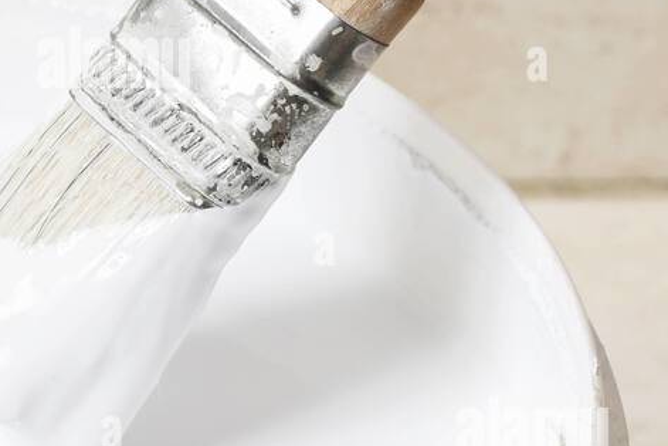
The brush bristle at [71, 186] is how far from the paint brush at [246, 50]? 3.9 cm
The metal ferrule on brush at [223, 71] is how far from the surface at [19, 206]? 4.6 cm
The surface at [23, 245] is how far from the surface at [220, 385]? 5.4 cm
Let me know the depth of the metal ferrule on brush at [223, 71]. 48.2 cm
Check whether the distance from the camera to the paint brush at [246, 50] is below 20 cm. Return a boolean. false
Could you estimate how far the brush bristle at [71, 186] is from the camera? 49.7 cm
